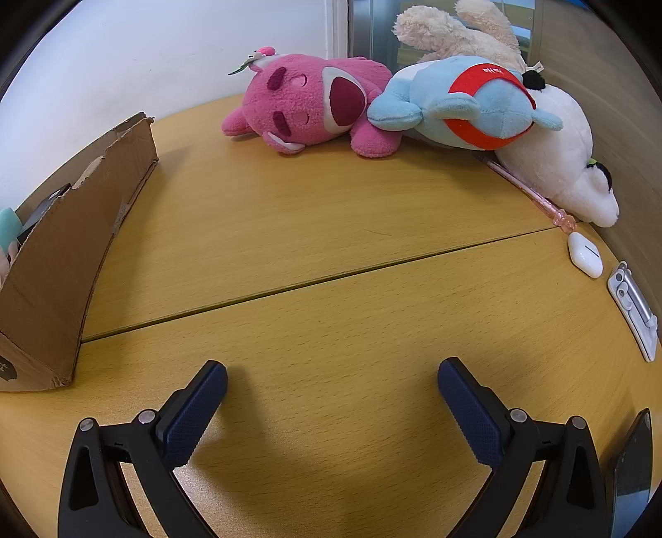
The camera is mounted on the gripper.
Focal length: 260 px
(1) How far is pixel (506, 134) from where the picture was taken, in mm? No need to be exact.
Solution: 138 mm
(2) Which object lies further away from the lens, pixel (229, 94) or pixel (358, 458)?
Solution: pixel (229, 94)
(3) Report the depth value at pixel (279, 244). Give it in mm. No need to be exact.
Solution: 160 mm
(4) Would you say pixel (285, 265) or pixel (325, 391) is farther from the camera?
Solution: pixel (285, 265)
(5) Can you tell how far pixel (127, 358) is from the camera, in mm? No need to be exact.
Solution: 112 mm
